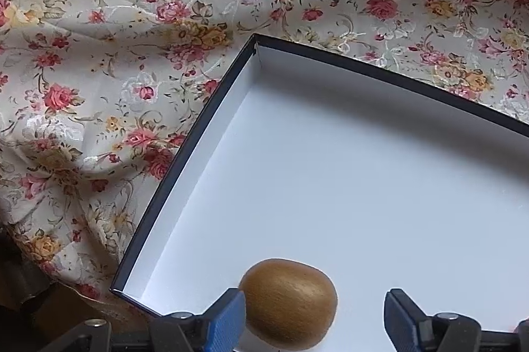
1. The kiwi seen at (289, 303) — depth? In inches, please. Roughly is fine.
Roughly 8 inches from the viewpoint.
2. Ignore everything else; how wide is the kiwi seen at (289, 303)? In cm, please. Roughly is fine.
Something like 6 centimetres.
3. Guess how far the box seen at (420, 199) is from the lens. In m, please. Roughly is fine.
Estimated at 0.27 metres.
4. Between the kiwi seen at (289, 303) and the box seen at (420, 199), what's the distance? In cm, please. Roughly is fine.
About 12 centimetres.
